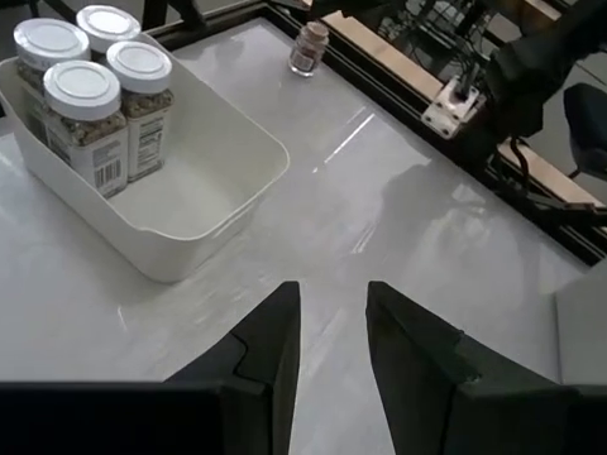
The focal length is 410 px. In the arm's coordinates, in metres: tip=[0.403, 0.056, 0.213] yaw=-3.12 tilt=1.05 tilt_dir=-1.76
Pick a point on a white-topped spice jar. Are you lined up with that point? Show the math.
White-topped spice jar: pixel (51, 42)
Where the gripper would land if lowered straight down: (202, 449)
Error right in the image ≈ -0.151 m
Error up in the image ≈ 0.208 m
Image right, in the arm's axes = (cos(yaw), sin(yaw)) = (cos(-3.12), sin(-3.12)) = (-1.000, -0.022)
Image up, in the arm's axes = (-sin(yaw), cos(yaw)) = (0.022, -1.000)
Move = error right × image right + error up × image up = -0.151 × (-1.000, -0.022) + 0.208 × (0.022, -1.000) = (0.156, -0.205) m
New position = tip + move = (0.403, 0.056) + (0.156, -0.205) = (0.559, -0.149) m
Distance to move = √(0.156² + (-0.205)²) = 0.258 m
Lined up (within 0.02 m)? 0.258 ≥ 0.02, so no
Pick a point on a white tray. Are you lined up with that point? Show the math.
White tray: pixel (180, 210)
Where the gripper would land if lowered straight down: (202, 449)
Error right in the image ≈ -0.048 m
Error up in the image ≈ 0.184 m
Image right, in the arm's axes = (cos(yaw), sin(yaw)) = (cos(-3.12), sin(-3.12)) = (-1.000, -0.022)
Image up, in the arm's axes = (-sin(yaw), cos(yaw)) = (0.022, -1.000)
Move = error right × image right + error up × image up = -0.048 × (-1.000, -0.022) + 0.184 × (0.022, -1.000) = (0.052, -0.183) m
New position = tip + move = (0.403, 0.056) + (0.052, -0.183) = (0.455, -0.127) m
Distance to move = √(0.052² + (-0.183)²) = 0.190 m
Lined up (within 0.02 m)? 0.190 ≥ 0.02, so no
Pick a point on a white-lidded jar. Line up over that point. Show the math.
White-lidded jar: pixel (110, 25)
Where the gripper would land if lowered straight down: (202, 449)
Error right in the image ≈ -0.125 m
Error up in the image ≈ 0.247 m
Image right, in the arm's axes = (cos(yaw), sin(yaw)) = (cos(-3.12), sin(-3.12)) = (-1.000, -0.022)
Image up, in the arm's axes = (-sin(yaw), cos(yaw)) = (0.022, -1.000)
Move = error right × image right + error up × image up = -0.125 × (-1.000, -0.022) + 0.247 × (0.022, -1.000) = (0.130, -0.244) m
New position = tip + move = (0.403, 0.056) + (0.130, -0.244) = (0.533, -0.188) m
Distance to move = √(0.130² + (-0.244)²) = 0.276 m
Lined up before the move (within 0.02 m)? 0.276 ≥ 0.02, so no
